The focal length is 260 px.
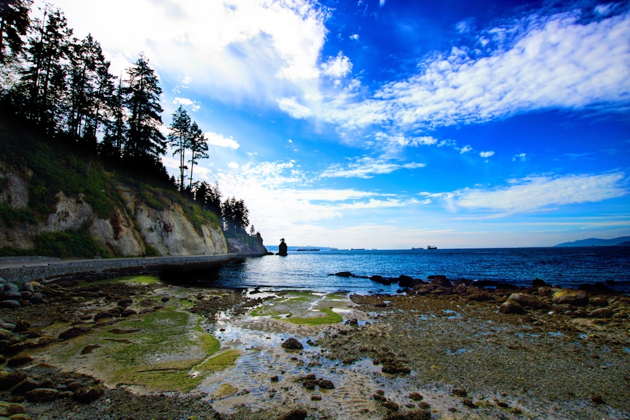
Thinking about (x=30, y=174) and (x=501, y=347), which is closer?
(x=501, y=347)

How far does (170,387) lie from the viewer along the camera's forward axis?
833cm

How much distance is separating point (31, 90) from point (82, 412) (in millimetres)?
47240

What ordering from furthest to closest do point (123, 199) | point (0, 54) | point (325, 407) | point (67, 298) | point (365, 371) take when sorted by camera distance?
point (123, 199) > point (0, 54) > point (67, 298) > point (365, 371) > point (325, 407)

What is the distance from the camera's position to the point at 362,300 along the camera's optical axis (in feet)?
79.4

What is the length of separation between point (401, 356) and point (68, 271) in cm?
3038

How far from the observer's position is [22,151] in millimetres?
29375

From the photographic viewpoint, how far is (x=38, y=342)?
10539 mm

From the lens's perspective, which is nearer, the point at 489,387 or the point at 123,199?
the point at 489,387

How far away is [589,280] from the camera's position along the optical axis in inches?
1454

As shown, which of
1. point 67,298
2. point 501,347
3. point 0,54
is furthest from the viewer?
point 0,54

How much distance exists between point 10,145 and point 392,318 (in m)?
42.5

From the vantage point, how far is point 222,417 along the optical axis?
6906 millimetres

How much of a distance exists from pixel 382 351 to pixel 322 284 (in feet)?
80.9

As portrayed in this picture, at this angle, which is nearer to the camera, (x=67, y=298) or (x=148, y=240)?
(x=67, y=298)

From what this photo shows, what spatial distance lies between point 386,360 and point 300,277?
111 feet

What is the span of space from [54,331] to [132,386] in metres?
7.62

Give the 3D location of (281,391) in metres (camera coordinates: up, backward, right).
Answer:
(-5.85, -8.34, -1.06)

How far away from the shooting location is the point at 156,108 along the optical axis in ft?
161

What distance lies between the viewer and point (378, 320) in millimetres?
17188

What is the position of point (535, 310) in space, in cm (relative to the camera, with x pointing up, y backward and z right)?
(-749, -1941, 1651)

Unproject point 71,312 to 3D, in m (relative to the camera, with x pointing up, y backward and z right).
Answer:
(-6.01, -15.19, -14.25)

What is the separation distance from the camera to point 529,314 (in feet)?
59.8
